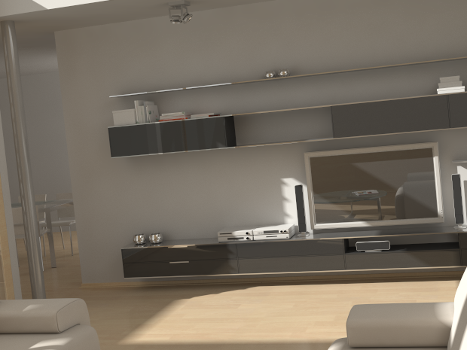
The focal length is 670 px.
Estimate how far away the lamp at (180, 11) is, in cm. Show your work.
Edges: (168, 14), (192, 14)
Actual size: about 20.9 cm
Apparent size = 192 - 168 = 24 px
Depth = focal length * actual size / apparent size = 670 * 20.9 / 24 = 583.5 cm
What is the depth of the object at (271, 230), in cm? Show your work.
Edges: (252, 230), (295, 229)
Actual size: about 40.4 cm
Apparent size = sqrt((295 - 252)^2 + (230 - 229)^2) = 43 px
Depth = focal length * actual size / apparent size = 670 * 40.4 / 43 = 629.5 cm
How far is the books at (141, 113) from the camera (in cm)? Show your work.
Edges: (139, 100), (142, 123)
Actual size: about 23.1 cm
Apparent size = sqrt((142 - 139)^2 + (123 - 100)^2) = 23 px
Depth = focal length * actual size / apparent size = 670 * 23.1 / 23 = 672.9 cm
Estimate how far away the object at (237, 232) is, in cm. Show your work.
Edges: (217, 235), (253, 232)
Actual size: about 34.8 cm
Apparent size = sqrt((253 - 217)^2 + (235 - 232)^2) = 36 px
Depth = focal length * actual size / apparent size = 670 * 34.8 / 36 = 647.7 cm
